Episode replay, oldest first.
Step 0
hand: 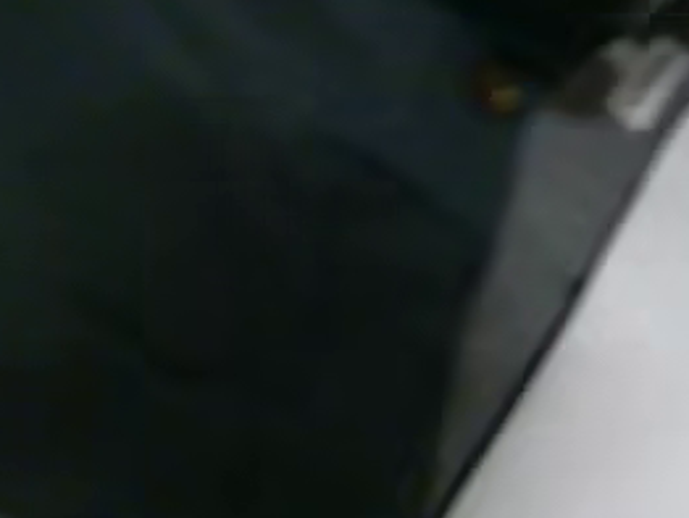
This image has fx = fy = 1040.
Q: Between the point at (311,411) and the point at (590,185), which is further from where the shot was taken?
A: point at (590,185)
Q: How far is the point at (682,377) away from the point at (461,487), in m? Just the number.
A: 0.09
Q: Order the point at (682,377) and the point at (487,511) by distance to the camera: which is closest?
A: point at (487,511)
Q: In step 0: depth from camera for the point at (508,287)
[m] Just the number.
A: 0.27
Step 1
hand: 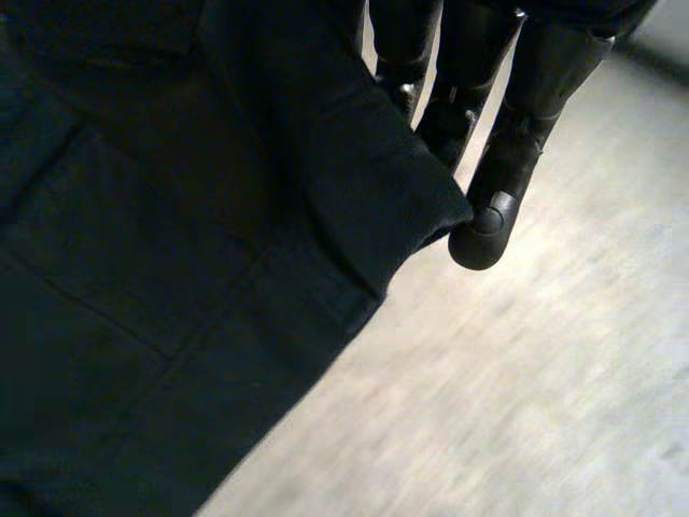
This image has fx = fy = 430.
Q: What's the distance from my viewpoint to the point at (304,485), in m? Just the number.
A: 0.48
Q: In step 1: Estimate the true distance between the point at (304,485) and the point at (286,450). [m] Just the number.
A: 0.04
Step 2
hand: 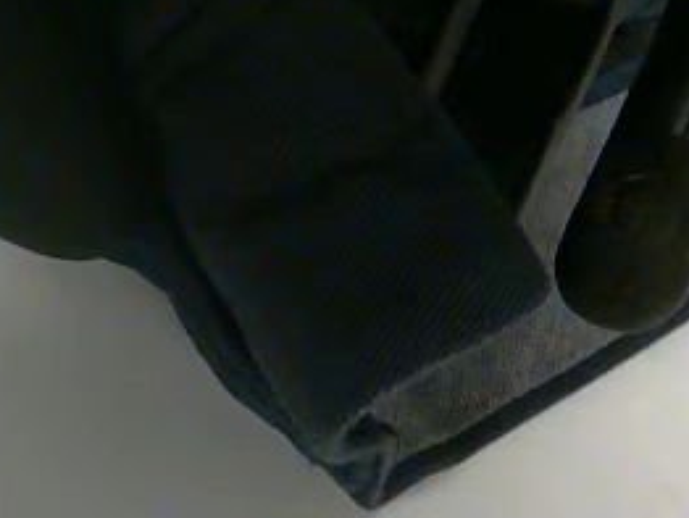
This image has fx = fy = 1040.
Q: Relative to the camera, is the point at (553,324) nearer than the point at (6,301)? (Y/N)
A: N
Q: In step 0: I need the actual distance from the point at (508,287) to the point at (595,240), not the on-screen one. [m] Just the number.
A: 0.05
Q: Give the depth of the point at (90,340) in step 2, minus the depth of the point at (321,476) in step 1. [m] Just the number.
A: -0.35
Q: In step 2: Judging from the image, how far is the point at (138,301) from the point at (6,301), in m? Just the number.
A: 0.02
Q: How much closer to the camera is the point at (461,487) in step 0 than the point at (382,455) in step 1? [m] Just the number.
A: 0.28
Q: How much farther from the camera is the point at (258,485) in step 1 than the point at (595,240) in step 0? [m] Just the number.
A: 0.16
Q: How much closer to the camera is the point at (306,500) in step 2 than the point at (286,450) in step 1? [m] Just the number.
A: 0.35
